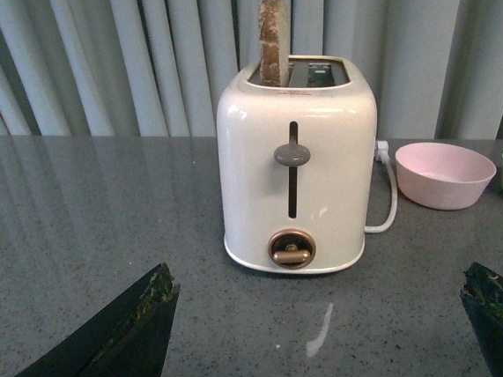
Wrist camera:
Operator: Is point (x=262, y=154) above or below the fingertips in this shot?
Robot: above
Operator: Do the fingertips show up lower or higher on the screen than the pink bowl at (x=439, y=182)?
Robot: lower
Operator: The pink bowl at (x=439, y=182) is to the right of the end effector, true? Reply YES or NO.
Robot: YES
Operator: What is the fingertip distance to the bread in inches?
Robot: 10.0 in
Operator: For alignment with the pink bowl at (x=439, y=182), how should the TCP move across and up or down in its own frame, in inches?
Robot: 6.5 in right; 4.5 in down
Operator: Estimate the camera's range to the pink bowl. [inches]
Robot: 15.2 in
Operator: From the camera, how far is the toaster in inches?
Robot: 9.6 in
